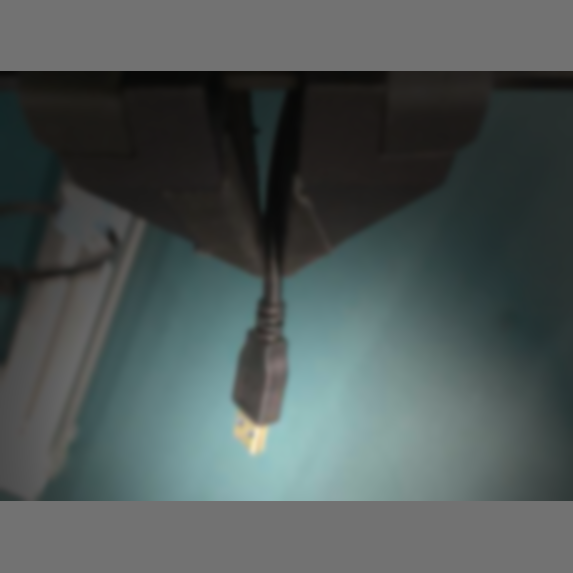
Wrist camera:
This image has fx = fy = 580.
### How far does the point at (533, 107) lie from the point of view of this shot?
21.5cm from the camera.

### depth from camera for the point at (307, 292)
The point at (307, 292) sits about 25.4cm away.

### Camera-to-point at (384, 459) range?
Approximately 27.5cm.

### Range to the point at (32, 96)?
About 7.6cm.

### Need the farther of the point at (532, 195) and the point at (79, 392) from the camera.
It would be the point at (79, 392).

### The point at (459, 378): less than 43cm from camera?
Yes.

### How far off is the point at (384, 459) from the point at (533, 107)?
Roughly 16.7cm in a straight line.

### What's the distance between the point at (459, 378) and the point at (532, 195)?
~8.4cm

